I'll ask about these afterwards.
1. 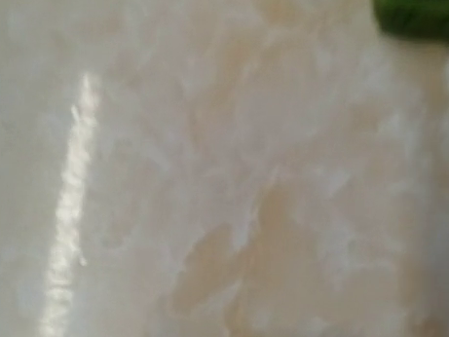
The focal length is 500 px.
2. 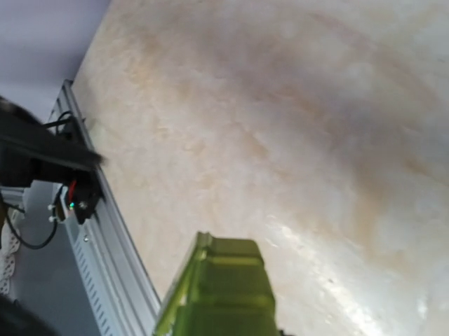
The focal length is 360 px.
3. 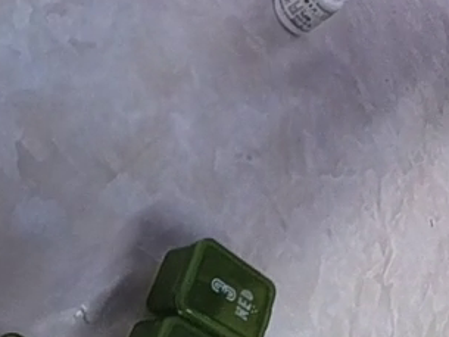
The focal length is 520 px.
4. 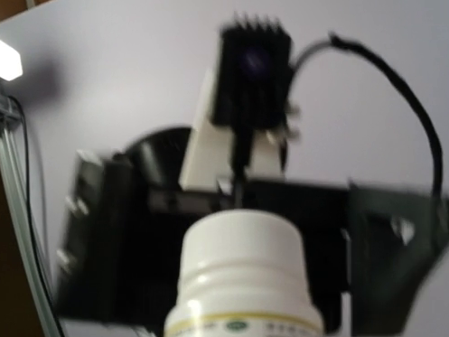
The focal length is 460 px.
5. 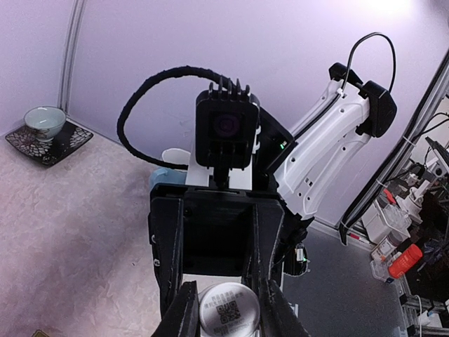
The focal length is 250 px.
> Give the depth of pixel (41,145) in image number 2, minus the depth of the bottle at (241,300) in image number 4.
1.2 inches
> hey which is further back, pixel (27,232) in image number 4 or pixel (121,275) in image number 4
pixel (27,232) in image number 4
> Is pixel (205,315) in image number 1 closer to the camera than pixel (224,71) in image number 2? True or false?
true
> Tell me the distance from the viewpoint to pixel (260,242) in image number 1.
around 6.0 inches
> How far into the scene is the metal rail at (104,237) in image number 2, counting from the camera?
around 17.4 inches
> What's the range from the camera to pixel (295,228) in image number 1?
around 6.0 inches
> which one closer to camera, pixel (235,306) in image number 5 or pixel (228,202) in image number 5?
pixel (235,306) in image number 5
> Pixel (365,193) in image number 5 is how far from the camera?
around 25.4 inches
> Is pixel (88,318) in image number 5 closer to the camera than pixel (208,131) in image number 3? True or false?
false
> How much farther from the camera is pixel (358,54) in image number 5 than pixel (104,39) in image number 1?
12.4 inches
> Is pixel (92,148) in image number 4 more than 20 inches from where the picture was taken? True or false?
true
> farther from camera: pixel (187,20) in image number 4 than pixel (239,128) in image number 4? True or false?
true
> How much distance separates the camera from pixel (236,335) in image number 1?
around 5.6 inches
